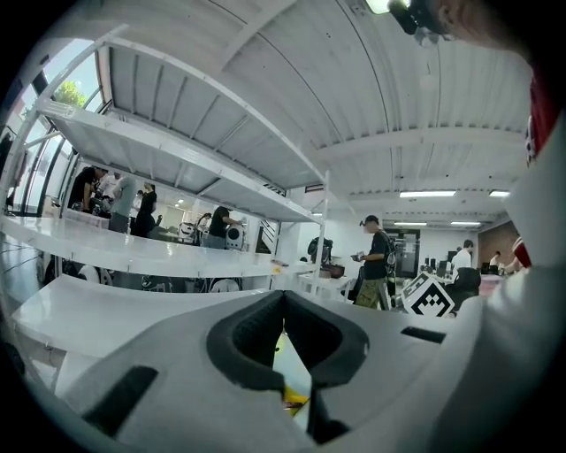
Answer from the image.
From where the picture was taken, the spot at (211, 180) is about 26.2 in away.
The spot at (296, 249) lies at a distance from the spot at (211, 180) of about 51.5 in.
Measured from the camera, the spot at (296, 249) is 66.8 in away.
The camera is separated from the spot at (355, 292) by 94.7 in.
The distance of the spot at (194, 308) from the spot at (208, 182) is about 32.3 in.
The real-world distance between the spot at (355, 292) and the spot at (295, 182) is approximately 99.1 in.
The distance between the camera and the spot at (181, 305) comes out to 26.8 in.
